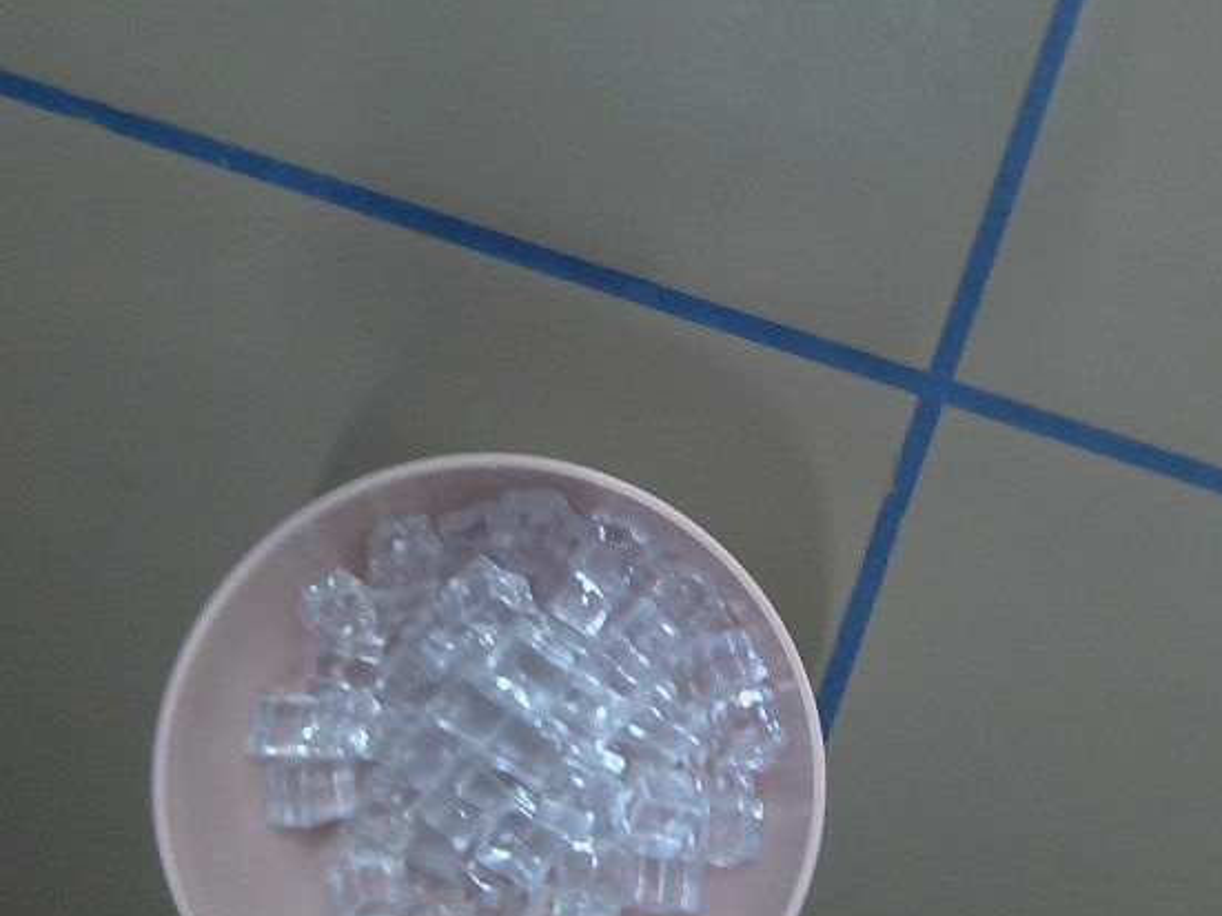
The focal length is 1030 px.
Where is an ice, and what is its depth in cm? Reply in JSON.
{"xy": [307, 792], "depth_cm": 35.2}
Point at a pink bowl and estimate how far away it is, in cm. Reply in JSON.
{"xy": [245, 877], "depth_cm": 33.5}
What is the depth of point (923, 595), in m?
0.404
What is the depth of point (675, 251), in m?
0.399
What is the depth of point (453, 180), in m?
0.398
